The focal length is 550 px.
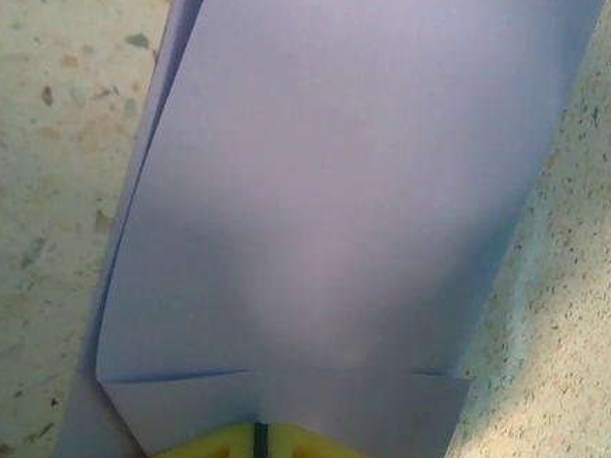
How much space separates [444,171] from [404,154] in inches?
0.57

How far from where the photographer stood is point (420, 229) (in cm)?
11.0

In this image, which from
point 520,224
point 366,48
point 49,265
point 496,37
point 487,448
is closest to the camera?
point 49,265

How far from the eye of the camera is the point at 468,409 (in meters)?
0.153

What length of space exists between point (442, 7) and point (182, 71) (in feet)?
0.174

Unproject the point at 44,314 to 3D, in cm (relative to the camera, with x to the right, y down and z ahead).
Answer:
(-3.1, 1.0, 6.2)

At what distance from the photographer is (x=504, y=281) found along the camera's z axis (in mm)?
151

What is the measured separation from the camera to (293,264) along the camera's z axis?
0.285 feet

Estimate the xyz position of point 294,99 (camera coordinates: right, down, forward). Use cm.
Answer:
(-0.2, -1.8, 7.9)

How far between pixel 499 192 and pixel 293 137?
0.069 m

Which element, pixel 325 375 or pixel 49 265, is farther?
pixel 325 375

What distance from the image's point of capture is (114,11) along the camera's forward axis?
6.1cm

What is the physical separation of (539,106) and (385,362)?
0.071 metres

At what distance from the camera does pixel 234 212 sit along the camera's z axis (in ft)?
0.250

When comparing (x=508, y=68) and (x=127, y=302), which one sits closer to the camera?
(x=127, y=302)

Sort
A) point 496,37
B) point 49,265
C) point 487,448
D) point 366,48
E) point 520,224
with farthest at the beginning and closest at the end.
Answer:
point 487,448, point 520,224, point 496,37, point 366,48, point 49,265

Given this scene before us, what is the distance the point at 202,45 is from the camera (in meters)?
0.069

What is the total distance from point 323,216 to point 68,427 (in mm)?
48

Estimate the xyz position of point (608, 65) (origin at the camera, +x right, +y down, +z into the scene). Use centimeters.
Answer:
(8.6, -4.6, 16.6)

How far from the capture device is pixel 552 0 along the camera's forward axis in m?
0.127

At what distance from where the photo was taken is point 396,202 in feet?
0.335

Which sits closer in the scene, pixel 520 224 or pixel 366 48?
pixel 366 48
